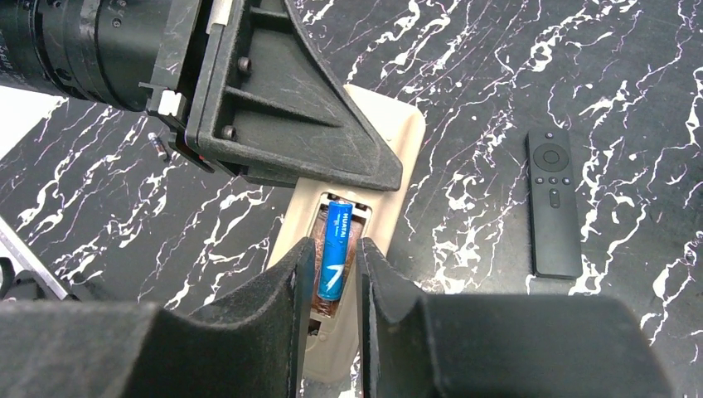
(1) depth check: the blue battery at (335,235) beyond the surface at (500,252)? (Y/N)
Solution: N
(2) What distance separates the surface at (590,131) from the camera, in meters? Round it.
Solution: 0.37 meters, roughly.
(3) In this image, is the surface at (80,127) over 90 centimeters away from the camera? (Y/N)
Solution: N
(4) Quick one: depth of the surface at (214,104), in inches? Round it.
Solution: Depth: 5 inches.
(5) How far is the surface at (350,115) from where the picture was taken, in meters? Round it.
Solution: 0.15 meters, roughly.
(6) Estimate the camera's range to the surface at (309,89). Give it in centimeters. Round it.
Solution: Somewhere near 15 centimeters.
